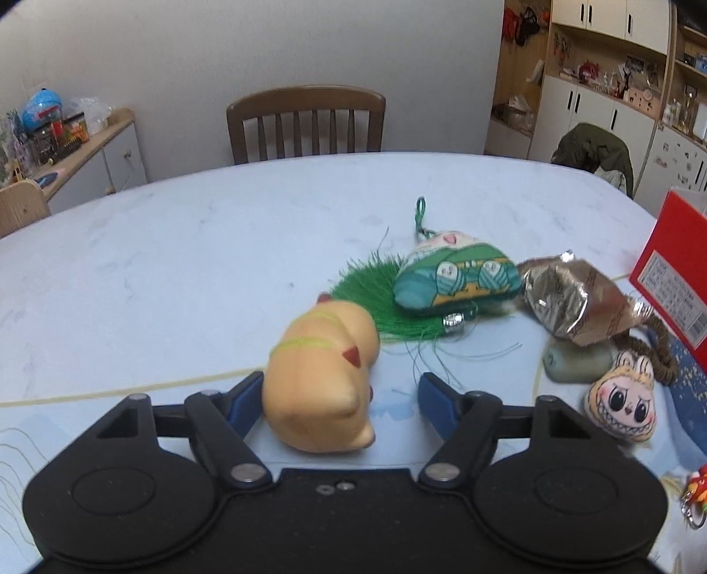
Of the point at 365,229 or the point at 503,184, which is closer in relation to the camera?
the point at 365,229

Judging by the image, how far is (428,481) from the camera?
0.188ft

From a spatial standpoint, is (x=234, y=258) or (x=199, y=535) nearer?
(x=199, y=535)

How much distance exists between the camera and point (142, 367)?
0.168 meters

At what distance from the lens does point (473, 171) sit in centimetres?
40.1

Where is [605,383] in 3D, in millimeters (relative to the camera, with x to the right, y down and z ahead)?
(148, 47, 143)

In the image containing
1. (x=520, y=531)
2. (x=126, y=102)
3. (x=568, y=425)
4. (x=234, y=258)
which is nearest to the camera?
(x=520, y=531)

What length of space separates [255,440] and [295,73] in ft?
3.331

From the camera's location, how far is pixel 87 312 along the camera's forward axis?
197 mm

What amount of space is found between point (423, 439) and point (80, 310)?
26.2 cm

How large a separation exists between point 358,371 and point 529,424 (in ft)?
0.227

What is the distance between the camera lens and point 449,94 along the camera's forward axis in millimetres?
987

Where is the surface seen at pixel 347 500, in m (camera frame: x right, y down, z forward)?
(0.000, 0.037, 0.053)

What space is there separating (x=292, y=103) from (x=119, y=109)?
53.4 centimetres

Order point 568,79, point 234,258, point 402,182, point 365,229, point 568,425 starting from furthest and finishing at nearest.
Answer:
point 568,79 → point 402,182 → point 365,229 → point 234,258 → point 568,425

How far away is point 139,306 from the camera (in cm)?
20.5

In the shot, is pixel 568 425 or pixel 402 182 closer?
pixel 568 425

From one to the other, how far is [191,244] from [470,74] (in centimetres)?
119.7

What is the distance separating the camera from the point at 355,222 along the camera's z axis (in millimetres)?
285

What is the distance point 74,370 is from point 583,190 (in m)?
0.663

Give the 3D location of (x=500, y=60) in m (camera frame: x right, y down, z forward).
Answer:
(1.346, -2.138, 2.100)

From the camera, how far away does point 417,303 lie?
0.188 metres

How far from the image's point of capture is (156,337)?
0.608ft
